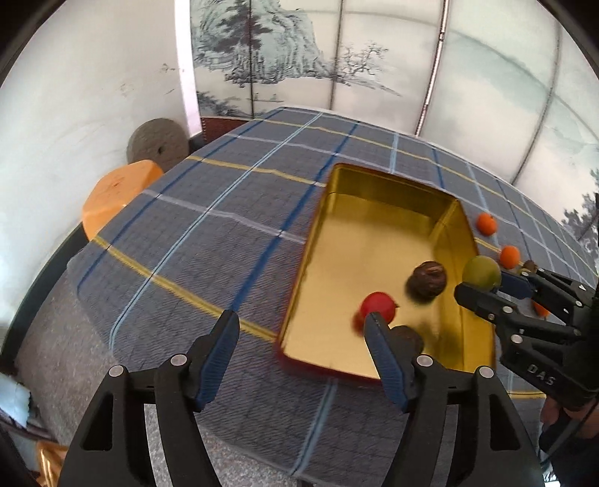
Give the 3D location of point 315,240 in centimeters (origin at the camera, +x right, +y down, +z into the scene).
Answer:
(1.6, -1.4, 24.4)

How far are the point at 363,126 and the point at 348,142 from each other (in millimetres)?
136

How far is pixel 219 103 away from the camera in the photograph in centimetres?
122.7

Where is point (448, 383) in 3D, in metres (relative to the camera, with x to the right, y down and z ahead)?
(0.051, 0.044, 0.057)

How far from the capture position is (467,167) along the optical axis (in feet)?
1.406

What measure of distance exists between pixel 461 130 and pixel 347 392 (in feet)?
3.177

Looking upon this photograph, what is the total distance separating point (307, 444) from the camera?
0.126 m

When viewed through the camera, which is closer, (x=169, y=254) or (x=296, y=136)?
(x=169, y=254)

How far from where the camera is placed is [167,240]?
0.786 ft

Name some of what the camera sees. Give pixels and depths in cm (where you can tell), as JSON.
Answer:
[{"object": "orange stool", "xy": [116, 195], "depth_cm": 54.6}, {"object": "stone disc", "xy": [157, 144], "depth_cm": 114.7}, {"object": "red tomato", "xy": [378, 307]}, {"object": "brown round fruit", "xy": [429, 279], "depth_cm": 19.8}]

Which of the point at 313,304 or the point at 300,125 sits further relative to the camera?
the point at 300,125

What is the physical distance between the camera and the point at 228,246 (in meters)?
0.239

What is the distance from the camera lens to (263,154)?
367 millimetres

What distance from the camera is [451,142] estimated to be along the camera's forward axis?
2.284 feet

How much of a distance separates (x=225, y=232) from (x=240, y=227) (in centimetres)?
1.8

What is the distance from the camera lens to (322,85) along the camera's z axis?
935mm

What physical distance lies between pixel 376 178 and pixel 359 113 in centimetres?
87.3

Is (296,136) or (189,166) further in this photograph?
(296,136)
